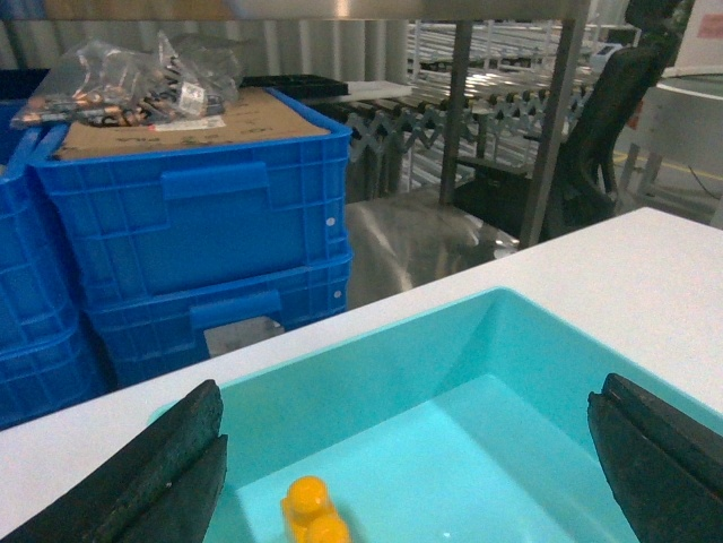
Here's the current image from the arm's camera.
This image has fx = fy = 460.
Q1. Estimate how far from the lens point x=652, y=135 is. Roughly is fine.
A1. 176 cm

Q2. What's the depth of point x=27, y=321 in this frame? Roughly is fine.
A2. 43 cm

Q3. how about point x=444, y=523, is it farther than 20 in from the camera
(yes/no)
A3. no

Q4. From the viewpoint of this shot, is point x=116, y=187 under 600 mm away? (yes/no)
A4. yes

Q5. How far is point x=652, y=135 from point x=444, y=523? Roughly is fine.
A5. 191 cm

